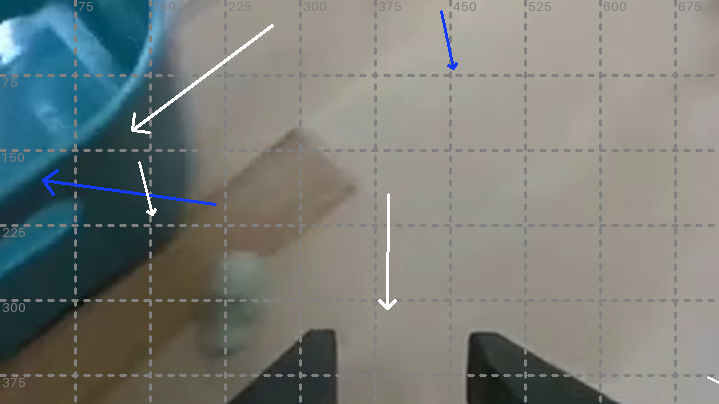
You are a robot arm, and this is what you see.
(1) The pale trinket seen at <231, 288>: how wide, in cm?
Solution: approximately 1.2 cm
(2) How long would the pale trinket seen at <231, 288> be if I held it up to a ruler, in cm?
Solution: approximately 2.2 cm
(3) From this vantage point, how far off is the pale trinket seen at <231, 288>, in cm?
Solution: approximately 15.8 cm
